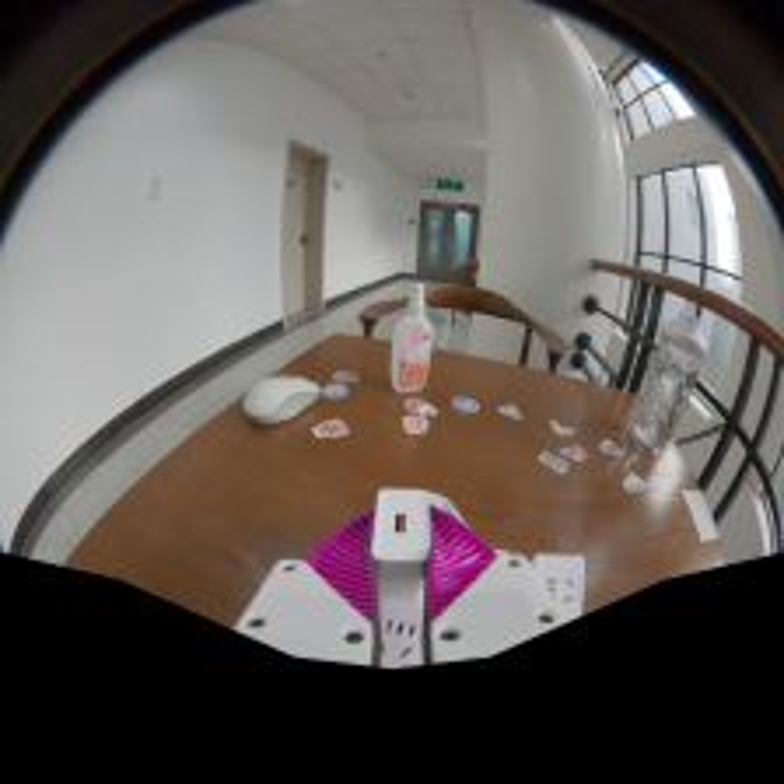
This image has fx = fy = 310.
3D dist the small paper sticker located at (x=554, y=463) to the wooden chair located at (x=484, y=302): 84.9 centimetres
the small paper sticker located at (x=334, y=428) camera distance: 34.7 centimetres
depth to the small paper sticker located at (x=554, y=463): 30.7 centimetres
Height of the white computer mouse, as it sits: 3.8 centimetres
